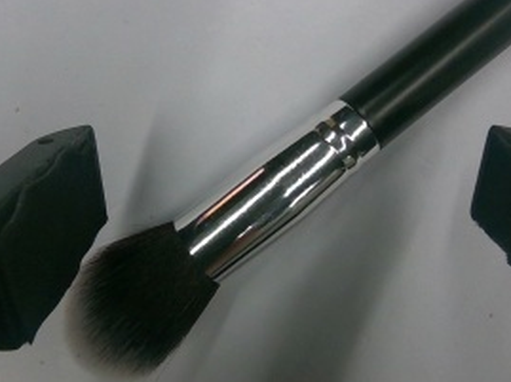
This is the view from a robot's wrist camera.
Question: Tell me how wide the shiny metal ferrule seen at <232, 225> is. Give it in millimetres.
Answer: That'd be about 16 millimetres.

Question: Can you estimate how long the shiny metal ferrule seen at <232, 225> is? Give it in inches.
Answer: It's about 2.0 inches long.

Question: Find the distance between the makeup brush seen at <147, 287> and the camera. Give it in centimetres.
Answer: Approximately 9.4 centimetres.

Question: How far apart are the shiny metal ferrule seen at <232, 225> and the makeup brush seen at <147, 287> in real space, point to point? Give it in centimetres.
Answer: I'd say 2.4 centimetres.

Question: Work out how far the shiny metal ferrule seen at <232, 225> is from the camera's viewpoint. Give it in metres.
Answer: The shiny metal ferrule seen at <232, 225> sits about 0.097 metres away.

